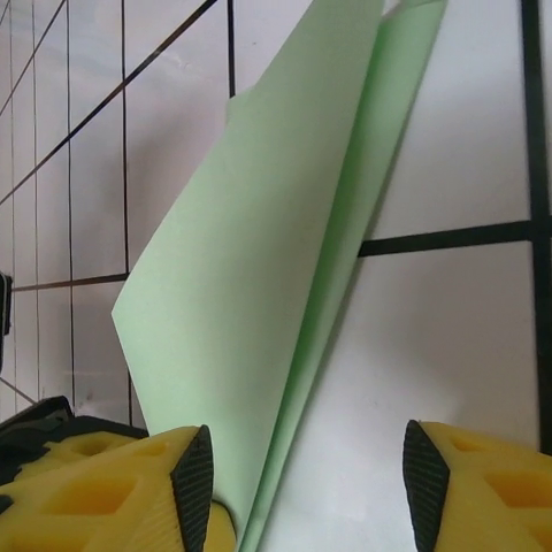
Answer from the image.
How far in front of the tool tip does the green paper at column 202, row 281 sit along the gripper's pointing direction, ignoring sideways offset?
0.046 metres
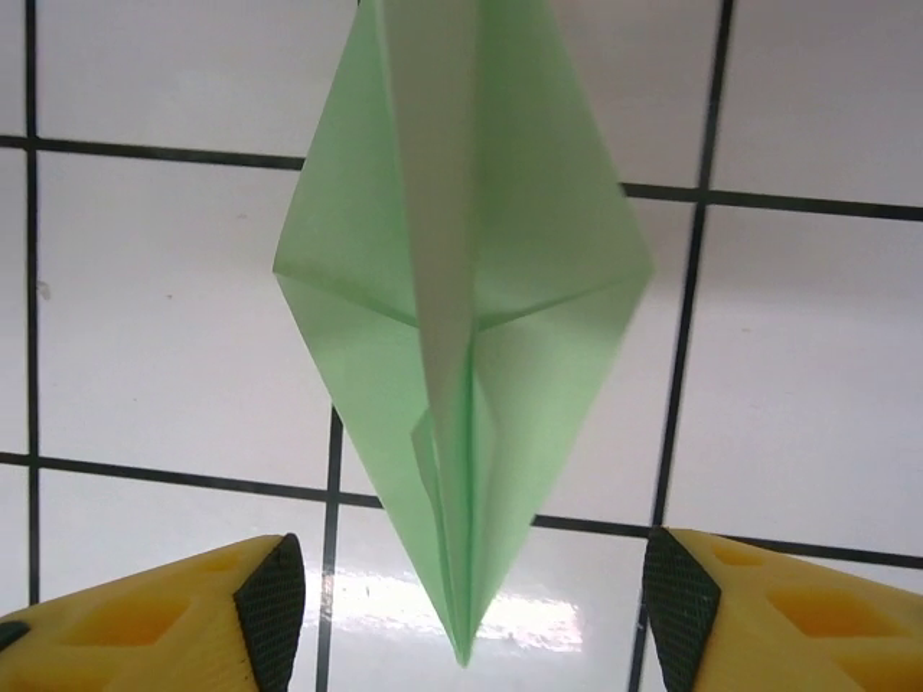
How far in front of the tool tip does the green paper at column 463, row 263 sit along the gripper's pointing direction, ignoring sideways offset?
0.085 metres
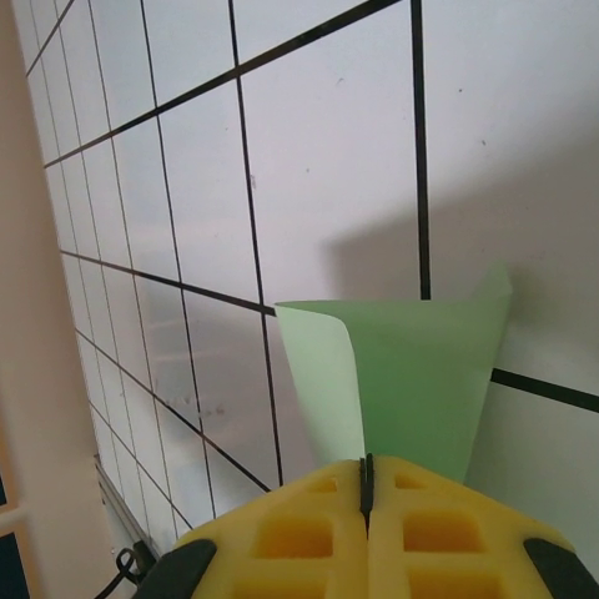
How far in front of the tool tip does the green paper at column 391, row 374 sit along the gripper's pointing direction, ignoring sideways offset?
0.014 metres
